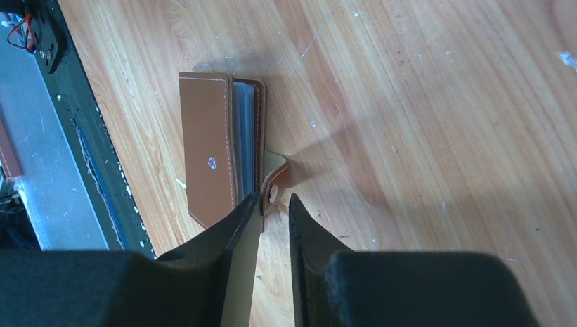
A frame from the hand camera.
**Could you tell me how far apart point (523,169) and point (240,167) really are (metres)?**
about 0.129 m

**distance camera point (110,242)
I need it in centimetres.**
about 38.9 cm

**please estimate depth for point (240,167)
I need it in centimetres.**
about 17.3 cm

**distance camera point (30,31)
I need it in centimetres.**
about 37.6 cm

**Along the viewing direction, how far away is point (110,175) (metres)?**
about 0.351 m

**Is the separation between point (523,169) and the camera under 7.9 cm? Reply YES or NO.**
NO

